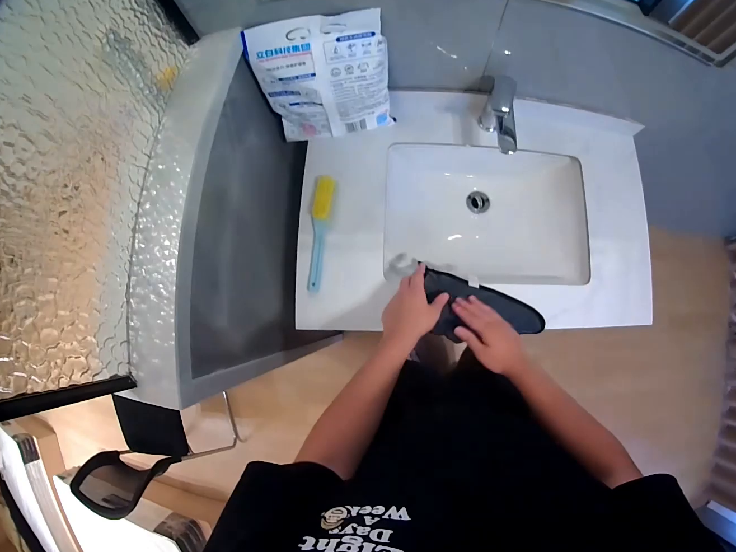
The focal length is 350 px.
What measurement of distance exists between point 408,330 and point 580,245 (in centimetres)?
44.8

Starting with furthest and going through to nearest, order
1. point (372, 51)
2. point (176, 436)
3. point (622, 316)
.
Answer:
point (176, 436), point (622, 316), point (372, 51)

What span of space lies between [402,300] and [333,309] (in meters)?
0.16

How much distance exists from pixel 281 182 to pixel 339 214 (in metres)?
0.22

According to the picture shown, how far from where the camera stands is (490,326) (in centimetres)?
56.3

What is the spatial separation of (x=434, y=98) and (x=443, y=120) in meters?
0.06

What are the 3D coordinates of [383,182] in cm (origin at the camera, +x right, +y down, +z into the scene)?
(2.7, -19.3, 69.5)

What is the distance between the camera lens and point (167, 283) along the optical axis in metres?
0.50

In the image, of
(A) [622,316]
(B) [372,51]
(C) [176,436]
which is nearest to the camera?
(B) [372,51]

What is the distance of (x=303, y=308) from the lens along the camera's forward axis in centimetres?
68.0

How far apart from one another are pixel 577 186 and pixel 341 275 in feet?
1.85

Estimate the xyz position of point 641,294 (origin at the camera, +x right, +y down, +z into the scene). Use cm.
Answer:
(60.6, 3.5, 59.3)

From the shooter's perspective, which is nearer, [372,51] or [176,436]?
[372,51]

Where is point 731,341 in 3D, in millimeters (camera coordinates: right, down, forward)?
(2163, 375, 1170)

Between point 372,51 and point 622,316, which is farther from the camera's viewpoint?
point 622,316

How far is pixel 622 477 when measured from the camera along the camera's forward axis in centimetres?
26.3

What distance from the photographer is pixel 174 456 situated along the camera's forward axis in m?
0.98

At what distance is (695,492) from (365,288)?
255.7 cm

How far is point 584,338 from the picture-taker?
1336mm

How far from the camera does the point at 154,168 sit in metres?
0.43

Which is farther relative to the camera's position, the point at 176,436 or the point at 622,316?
the point at 176,436

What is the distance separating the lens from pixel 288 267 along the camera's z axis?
33.54 inches

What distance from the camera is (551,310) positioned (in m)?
0.62
